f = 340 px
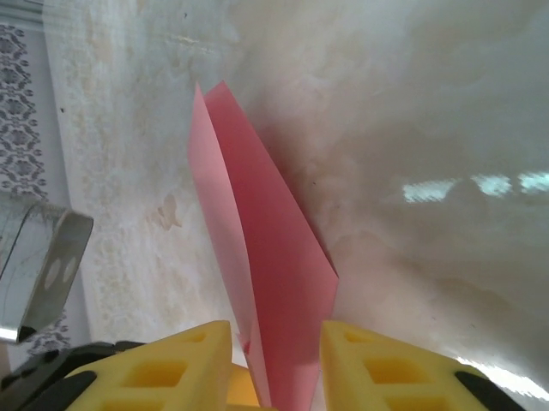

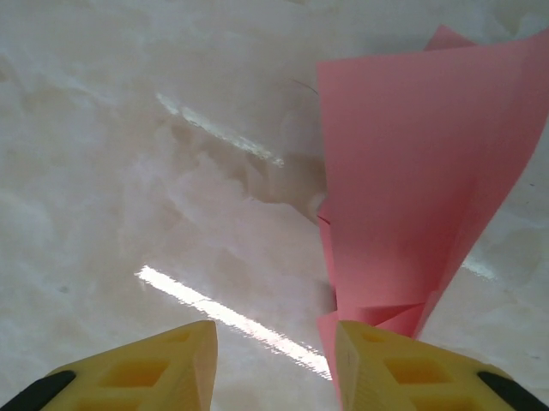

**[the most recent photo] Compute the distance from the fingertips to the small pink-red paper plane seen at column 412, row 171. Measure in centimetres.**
9.3

